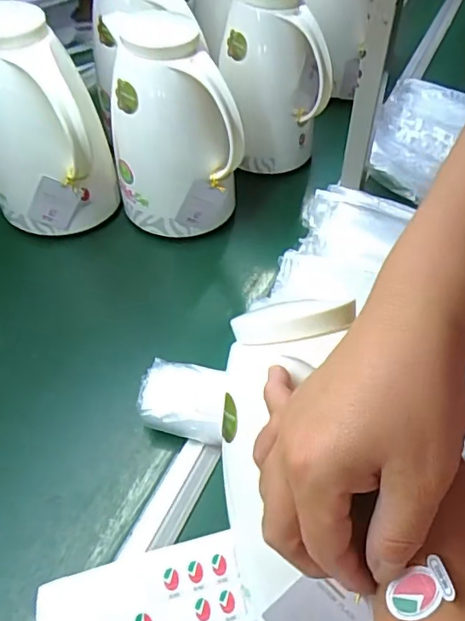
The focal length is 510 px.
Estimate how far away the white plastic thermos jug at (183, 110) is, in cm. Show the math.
Edges: (170, 11), (184, 239)
True size ~ 30.2 cm
Size in the image = sqrt((184 - 170)**2 + (239 - 11)**2) = 228 px
Distance = focal length * true size / size in the image = 510 * 30.2 / 228 = 67.6 cm
